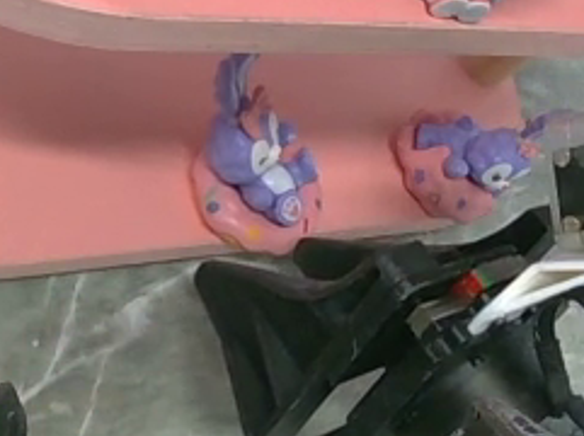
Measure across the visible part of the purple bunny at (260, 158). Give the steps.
Actual span ≈ 6.9 cm
Edge pixels: (216, 83), (296, 221)
Span in the image = √((296 − 216)² + (221 − 83)²) = 160 px
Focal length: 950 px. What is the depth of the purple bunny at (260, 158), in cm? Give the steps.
Depth = focal length × actual span / span in the image = 950 × 6.9 / 160 = 41.0 cm
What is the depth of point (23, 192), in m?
0.384
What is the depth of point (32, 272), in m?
0.386
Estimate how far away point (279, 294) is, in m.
0.337
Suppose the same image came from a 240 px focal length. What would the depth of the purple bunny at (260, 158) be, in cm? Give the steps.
Depth = focal length × actual span / span in the image = 240 × 6.9 / 160 = 10.3 cm
